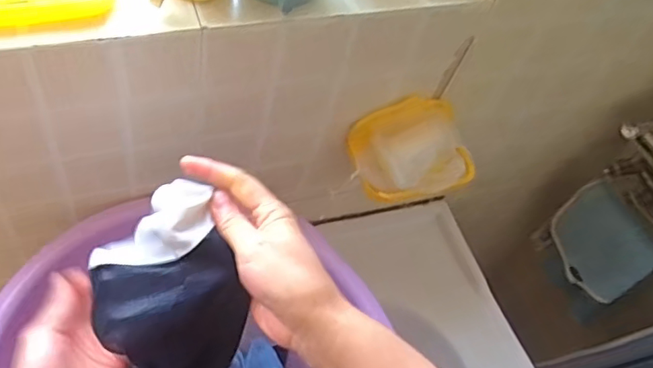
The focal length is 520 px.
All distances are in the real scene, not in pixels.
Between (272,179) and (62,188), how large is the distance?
25.6 cm

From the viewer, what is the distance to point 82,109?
1.492 ft

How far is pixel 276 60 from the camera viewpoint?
49.5 centimetres

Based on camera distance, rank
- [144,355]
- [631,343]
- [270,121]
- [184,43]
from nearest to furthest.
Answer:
[144,355] < [184,43] < [270,121] < [631,343]

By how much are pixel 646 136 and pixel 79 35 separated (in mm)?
720

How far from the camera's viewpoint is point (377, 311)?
592mm

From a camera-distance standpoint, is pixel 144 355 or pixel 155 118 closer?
pixel 144 355

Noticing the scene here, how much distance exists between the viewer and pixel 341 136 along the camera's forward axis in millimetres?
647

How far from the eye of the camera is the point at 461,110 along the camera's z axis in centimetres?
72.3

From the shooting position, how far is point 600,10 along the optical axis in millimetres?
625

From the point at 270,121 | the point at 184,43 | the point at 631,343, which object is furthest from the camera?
the point at 631,343

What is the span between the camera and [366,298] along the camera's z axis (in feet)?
1.957

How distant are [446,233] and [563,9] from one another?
372mm

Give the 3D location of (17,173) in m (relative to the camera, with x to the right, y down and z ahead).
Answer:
(-0.316, -0.009, 0.481)

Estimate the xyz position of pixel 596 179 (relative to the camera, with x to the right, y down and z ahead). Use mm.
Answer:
(396, -12, 885)

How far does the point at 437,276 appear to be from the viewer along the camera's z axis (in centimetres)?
82.6

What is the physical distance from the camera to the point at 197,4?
0.448 m

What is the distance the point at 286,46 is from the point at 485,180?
0.518 m

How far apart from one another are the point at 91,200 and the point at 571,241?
72.7 cm

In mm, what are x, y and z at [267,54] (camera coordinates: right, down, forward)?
(-57, -123, 482)

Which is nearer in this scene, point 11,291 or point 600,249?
point 11,291

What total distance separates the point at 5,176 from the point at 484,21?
1.712ft

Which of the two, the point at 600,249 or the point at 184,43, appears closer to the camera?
the point at 184,43
